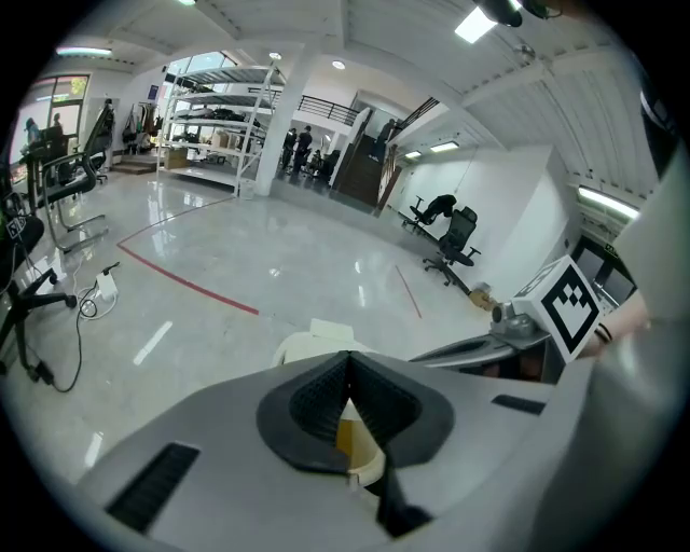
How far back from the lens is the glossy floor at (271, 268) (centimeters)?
103.6
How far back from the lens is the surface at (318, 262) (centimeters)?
133.0
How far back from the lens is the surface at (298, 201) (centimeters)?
251.7
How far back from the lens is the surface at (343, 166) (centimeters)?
362.5
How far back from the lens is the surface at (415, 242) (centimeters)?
284.7
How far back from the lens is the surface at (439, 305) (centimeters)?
155.9
